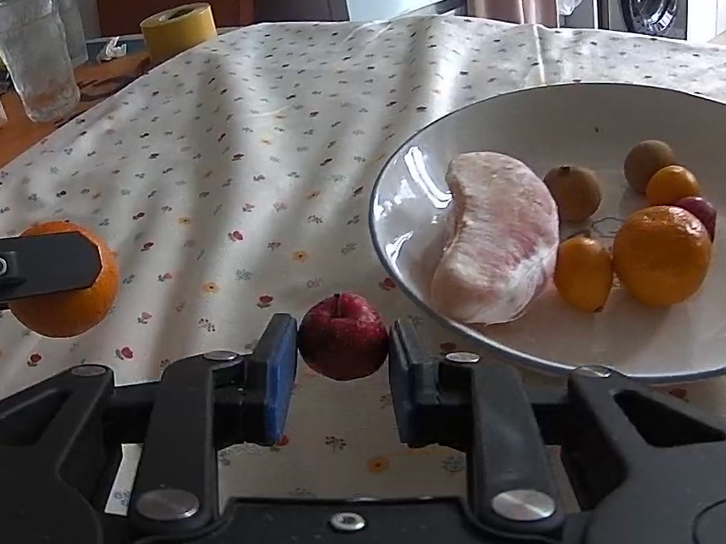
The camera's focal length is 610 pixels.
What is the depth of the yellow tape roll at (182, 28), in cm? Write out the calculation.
Physical size: about 7.7 cm
Edge pixels: (146, 43), (212, 13)
Size in the image = sqrt((212 - 146)^2 + (43 - 13)^2) = 72 px
Distance = focal length * physical size / size in the image = 610 * 7.7 / 72 = 65.2 cm
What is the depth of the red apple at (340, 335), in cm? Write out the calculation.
Physical size: about 1.9 cm
Edge pixels: (312, 307), (375, 370)
Size in the image = sqrt((375 - 312)^2 + (370 - 307)^2) = 89 px
Distance = focal length * physical size / size in the image = 610 * 1.9 / 89 = 13.0 cm
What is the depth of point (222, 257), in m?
0.286
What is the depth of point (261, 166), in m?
0.358
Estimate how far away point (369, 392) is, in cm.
21.0
